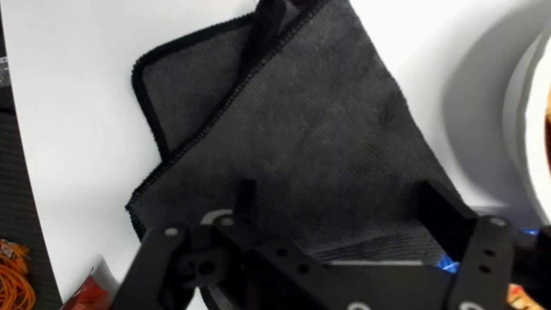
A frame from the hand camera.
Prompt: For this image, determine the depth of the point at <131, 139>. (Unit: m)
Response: 0.186 m

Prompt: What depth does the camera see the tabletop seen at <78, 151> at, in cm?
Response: 18.7 cm

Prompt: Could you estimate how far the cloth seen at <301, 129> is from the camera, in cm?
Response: 16.0 cm

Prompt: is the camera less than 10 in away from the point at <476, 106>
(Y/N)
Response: Y

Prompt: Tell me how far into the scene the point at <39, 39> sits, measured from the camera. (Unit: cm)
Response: 17.8 cm

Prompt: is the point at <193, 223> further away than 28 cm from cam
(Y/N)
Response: N

